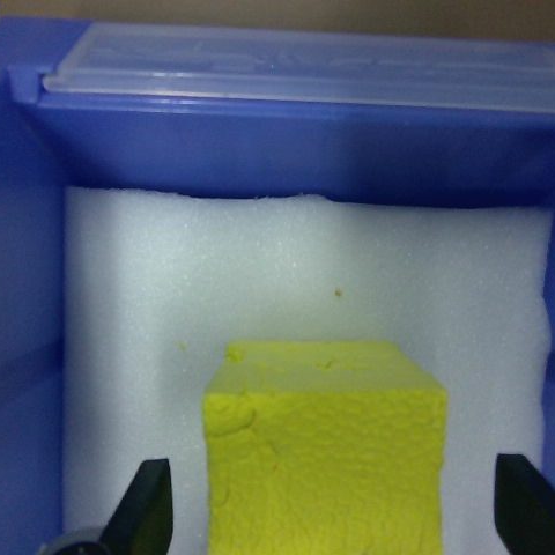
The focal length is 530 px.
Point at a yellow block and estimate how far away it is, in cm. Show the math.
Position in the image: (325, 445)
Endpoints: (207, 448), (443, 448)
Apparent size = 443 - 207 = 236 px
Actual size ≈ 5.6 cm
Depth = focal length × actual size / apparent size = 530 × 5.6 / 236 = 12.6 cm
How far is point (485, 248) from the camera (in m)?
0.188
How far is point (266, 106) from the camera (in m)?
0.147
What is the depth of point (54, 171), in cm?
17.1
